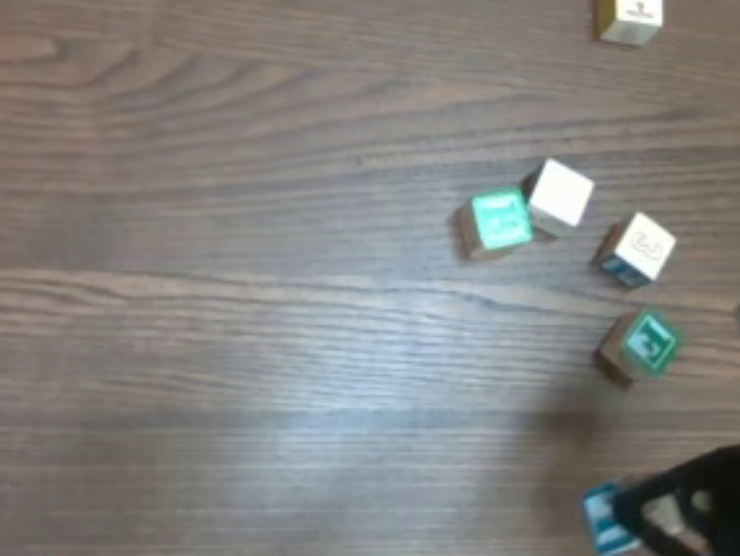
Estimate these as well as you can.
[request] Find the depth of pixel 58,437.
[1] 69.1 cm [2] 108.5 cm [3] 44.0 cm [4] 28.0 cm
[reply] [3] 44.0 cm
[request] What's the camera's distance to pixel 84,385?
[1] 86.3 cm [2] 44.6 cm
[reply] [2] 44.6 cm
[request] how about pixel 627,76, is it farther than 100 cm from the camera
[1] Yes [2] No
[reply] [2] No
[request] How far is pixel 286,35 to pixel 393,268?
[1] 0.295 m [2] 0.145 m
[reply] [2] 0.145 m
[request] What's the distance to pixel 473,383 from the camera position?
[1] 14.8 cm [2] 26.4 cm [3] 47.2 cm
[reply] [3] 47.2 cm
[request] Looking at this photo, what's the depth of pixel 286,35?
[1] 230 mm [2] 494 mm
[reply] [2] 494 mm
